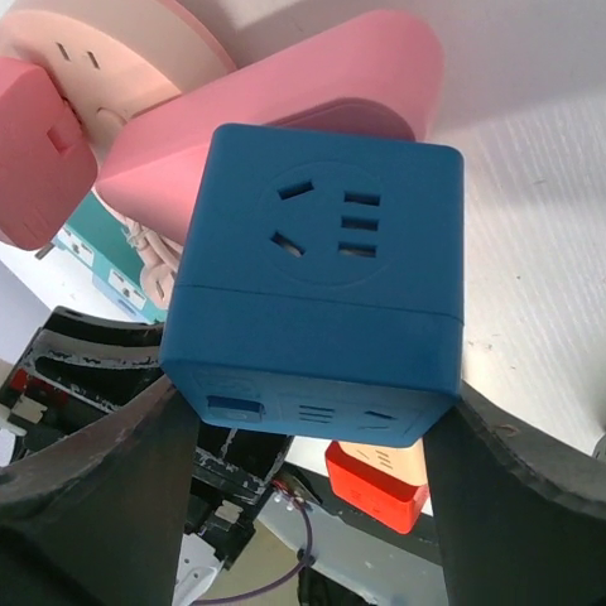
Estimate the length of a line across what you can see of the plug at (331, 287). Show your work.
Physical size ≈ 5.6 cm
Endpoints: (179, 271), (463, 301)
Size in pixels = sqrt((463 - 179)^2 + (301 - 271)^2) = 286 px
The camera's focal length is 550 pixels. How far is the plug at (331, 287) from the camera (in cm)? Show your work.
Distance from the camera = focal length * physical size / size in pixels = 550 * 5.6 / 286 = 10.8 cm
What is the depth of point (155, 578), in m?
0.104
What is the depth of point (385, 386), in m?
0.100
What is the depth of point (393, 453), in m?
0.269
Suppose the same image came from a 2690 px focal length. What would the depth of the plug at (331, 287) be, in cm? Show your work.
Distance from the camera = focal length * physical size / size in pixels = 2690 * 5.6 / 286 = 52.7 cm
